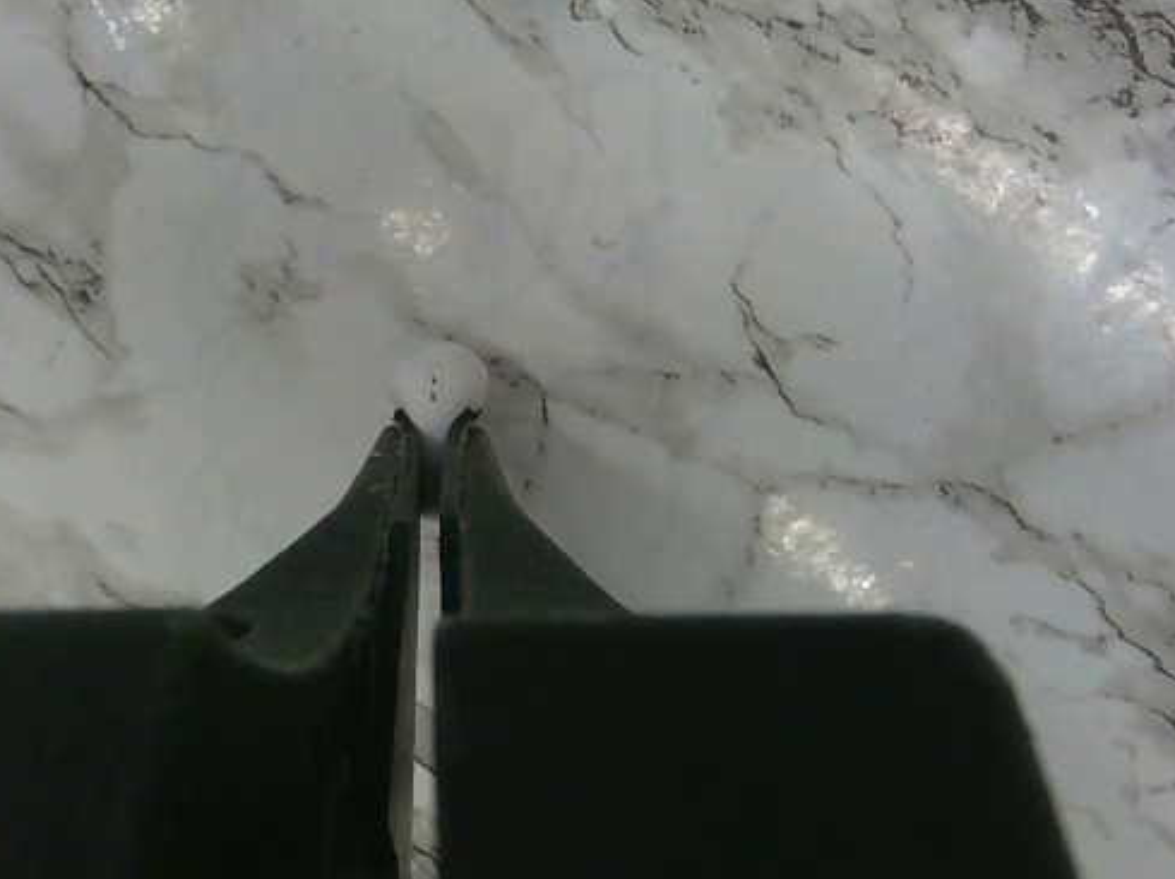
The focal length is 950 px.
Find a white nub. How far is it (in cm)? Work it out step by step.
Position in the image: (440, 383)
Edge pixels: (407, 413), (478, 355)
Size in pixels = √((478 − 407)² + (413 − 355)²) = 92 px
Real size ≈ 1.6 cm
Distance from the camera = focal length × real size / size in pixels = 950 × 1.6 / 92 = 16.5 cm
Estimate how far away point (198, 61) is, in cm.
16.7
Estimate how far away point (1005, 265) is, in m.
0.146
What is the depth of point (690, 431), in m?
0.164
